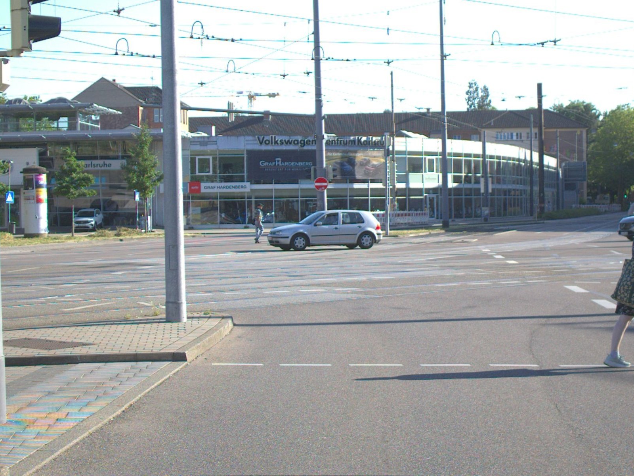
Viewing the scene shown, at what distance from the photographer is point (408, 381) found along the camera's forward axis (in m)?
12.3

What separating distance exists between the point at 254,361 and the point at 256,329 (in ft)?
11.5

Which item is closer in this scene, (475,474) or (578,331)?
(475,474)

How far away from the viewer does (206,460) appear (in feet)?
27.3

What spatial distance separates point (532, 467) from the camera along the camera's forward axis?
324 inches

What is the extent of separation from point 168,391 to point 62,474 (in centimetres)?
354

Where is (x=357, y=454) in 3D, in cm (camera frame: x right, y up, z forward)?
(25, -136, 859)

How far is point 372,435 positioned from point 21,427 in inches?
96.3

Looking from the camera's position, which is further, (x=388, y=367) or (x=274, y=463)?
(x=388, y=367)

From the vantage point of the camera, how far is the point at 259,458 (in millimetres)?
8426

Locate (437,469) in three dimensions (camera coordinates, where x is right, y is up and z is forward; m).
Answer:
(0.72, -1.37, 8.11)

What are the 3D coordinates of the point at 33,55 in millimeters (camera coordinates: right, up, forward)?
(-1966, 1256, 9387)

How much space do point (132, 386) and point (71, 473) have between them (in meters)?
3.66

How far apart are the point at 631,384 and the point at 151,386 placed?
4.35 m

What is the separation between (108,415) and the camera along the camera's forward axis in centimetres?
989

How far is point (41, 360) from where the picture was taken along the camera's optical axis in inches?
520

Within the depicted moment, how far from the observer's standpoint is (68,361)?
13244 mm

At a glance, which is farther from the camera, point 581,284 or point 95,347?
point 581,284

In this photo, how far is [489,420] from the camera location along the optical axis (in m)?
10.1

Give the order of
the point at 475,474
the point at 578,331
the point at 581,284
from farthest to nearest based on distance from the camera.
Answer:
the point at 581,284 → the point at 578,331 → the point at 475,474

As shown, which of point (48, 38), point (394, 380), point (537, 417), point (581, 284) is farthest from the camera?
point (581, 284)

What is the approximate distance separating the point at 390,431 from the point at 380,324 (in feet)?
28.2

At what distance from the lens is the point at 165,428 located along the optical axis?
374 inches
